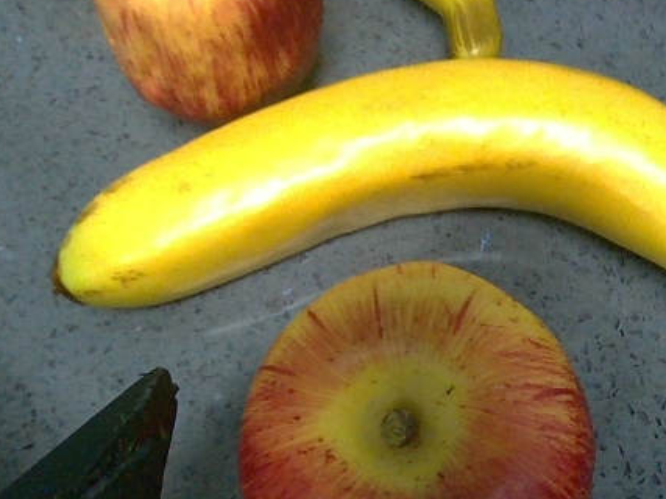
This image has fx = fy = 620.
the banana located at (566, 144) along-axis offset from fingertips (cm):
7.2
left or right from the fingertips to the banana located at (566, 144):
right
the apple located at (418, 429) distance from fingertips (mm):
12
